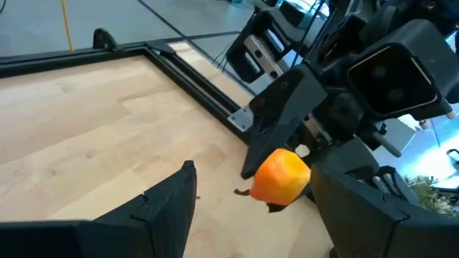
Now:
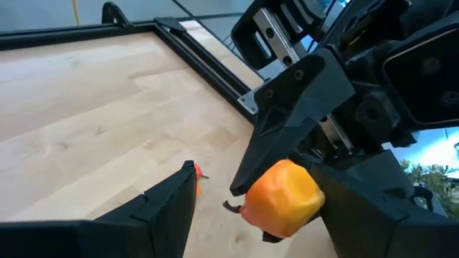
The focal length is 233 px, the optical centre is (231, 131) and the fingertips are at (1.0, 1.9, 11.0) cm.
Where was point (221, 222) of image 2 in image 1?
[214, 243]
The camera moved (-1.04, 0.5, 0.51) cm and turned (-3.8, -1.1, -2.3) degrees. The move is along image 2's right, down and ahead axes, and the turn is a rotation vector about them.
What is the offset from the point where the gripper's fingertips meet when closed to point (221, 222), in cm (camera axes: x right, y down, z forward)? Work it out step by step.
In image 1: (214, 243)
Lens distortion: small
Corrected for the turn = (214, 243) rotated by (3.8, 1.1, 2.3) degrees = (215, 224)
Shift in x = 215 - 221 = -6 px, too small to triangulate
Depth ≈ 34.6 cm
Right of the camera = (x - centre x) * depth / focal length = (221 - 231) * 34.6 / 233 = -1.5 cm
Down from the camera = (y - centre y) * depth / focal length = (222 - 131) * 34.6 / 233 = 13.5 cm
From the fingertips = (right, down, depth) - fingertips = (-1.5, 13.5, 34.6) - (1.0, 1.9, 11.0) = (-2.5, 11.6, 23.6) cm
Between the fingers? no
